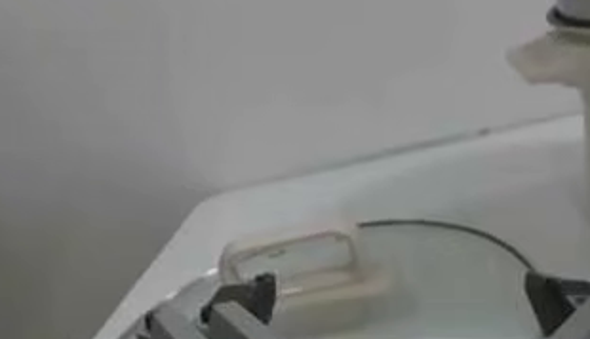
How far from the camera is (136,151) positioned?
734 millimetres

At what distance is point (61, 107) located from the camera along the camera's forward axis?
28.64 inches

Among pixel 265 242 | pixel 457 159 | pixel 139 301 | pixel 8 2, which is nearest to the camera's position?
pixel 265 242

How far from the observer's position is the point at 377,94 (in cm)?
67.8

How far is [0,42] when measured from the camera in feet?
2.33

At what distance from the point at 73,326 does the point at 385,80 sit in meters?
0.49

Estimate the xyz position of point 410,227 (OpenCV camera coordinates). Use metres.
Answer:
(0.091, 0.045, 0.488)

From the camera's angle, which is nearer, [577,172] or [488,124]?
[577,172]

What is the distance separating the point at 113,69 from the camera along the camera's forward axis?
705mm

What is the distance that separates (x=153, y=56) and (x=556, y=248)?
47.2 centimetres

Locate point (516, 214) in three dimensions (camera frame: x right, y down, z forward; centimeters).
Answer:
(16.9, 3.4, 46.5)

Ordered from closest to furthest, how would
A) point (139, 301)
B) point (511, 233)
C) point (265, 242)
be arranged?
point (265, 242) → point (511, 233) → point (139, 301)

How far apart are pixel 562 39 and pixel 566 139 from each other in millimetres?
282

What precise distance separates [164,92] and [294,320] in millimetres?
393

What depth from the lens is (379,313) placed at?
0.38 metres

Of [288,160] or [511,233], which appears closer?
[511,233]

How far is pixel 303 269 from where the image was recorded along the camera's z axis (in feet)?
1.28

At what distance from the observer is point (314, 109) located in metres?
0.69

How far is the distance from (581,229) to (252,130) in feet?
1.29

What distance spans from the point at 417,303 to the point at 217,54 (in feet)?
1.31

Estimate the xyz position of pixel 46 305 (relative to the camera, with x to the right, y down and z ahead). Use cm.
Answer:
(-30.3, 16.7, 81.7)

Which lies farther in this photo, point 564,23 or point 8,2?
point 8,2

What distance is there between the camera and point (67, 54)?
0.71m
